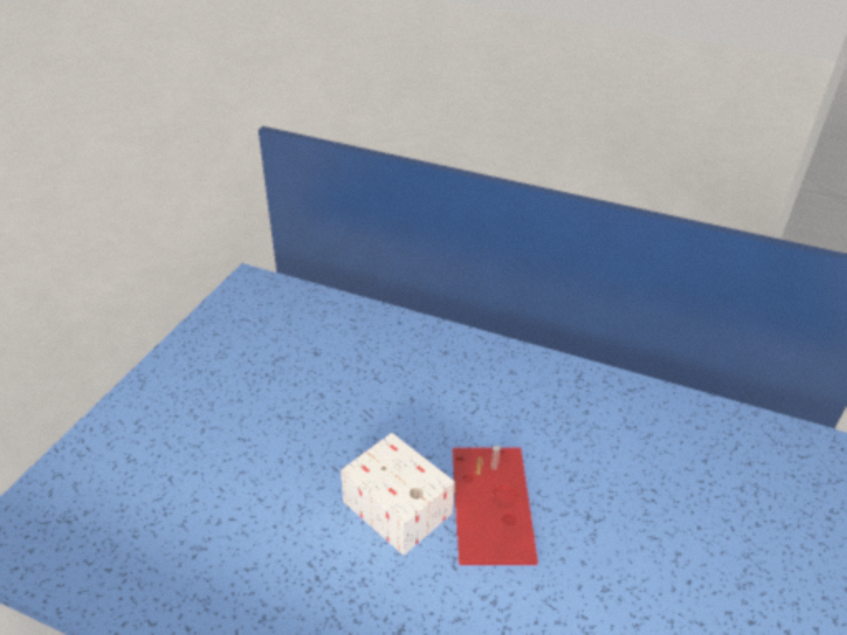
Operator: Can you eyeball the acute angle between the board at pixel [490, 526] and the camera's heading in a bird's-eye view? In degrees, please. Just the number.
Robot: 2
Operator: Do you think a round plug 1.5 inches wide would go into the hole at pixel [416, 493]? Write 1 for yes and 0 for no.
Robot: 0
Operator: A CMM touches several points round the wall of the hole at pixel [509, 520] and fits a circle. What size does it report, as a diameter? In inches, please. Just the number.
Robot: 0.8
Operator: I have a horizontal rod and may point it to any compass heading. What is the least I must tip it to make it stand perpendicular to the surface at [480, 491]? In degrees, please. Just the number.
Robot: 89
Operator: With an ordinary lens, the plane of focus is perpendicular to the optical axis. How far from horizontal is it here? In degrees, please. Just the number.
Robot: 50
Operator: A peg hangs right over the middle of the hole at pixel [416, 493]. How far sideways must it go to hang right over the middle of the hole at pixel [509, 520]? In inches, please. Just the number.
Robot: 5.4
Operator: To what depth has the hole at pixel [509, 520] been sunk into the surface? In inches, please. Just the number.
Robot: 0.3
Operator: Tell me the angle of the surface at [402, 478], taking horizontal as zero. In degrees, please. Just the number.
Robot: 0
